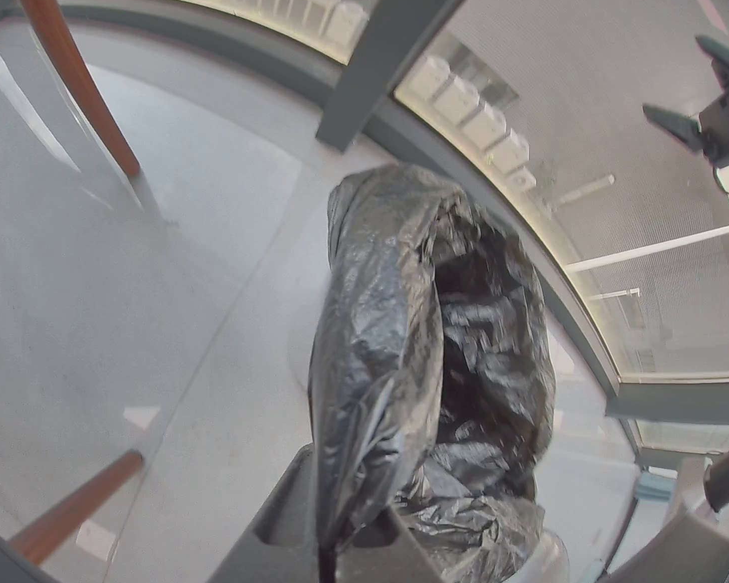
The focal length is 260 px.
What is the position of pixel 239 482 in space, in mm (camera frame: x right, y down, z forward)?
(-159, 258, 268)

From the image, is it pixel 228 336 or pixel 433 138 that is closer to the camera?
pixel 228 336

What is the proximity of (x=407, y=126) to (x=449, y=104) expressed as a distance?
0.090m

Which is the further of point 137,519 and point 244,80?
point 244,80

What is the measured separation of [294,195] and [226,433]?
13.91 inches

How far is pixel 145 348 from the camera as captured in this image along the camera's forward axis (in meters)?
0.246

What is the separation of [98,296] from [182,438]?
0.715 ft

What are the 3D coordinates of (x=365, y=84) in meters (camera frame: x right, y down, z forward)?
(0.011, -0.277, 0.301)

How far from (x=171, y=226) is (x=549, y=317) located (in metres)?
0.887

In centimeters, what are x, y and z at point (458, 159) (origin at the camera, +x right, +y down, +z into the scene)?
(19.1, -26.1, 48.9)

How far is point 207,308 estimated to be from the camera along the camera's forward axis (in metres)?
0.292

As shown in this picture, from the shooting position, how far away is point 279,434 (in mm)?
308

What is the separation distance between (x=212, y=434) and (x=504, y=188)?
0.691m

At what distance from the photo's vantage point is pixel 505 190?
52.8 centimetres

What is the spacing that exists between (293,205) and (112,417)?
390 millimetres

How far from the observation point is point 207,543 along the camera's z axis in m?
0.221

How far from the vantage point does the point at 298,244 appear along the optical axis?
0.365 m

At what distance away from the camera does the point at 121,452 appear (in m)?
0.202

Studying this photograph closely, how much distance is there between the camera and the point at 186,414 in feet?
0.842

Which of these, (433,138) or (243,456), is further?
(433,138)

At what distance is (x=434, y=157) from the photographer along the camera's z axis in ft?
1.505
